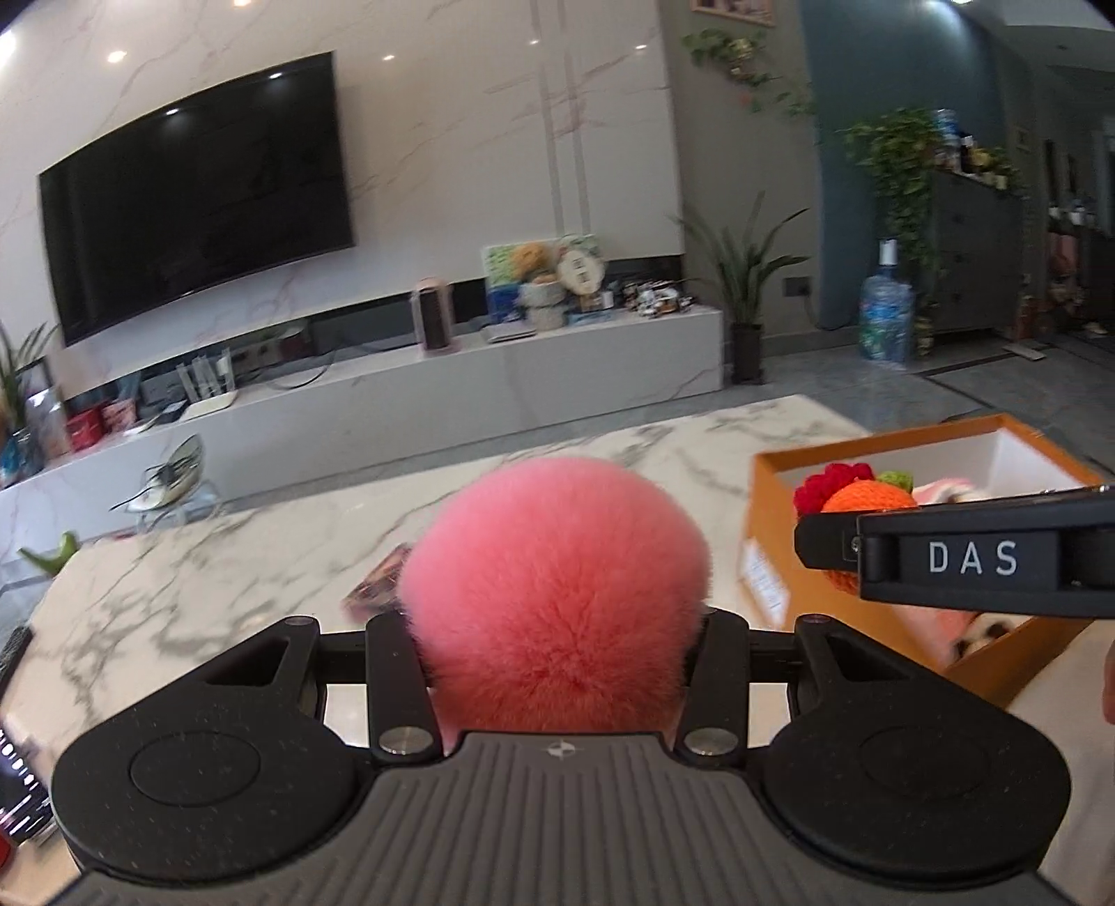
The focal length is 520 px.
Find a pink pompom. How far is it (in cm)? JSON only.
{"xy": [552, 594], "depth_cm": 9.2}
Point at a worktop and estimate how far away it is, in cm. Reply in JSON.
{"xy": [208, 577], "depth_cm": 46.4}
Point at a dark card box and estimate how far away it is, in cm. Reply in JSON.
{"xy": [373, 590], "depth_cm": 40.0}
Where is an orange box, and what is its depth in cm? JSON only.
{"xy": [765, 557], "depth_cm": 34.2}
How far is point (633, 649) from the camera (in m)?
0.091
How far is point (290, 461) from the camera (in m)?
1.501
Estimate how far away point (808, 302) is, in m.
2.157
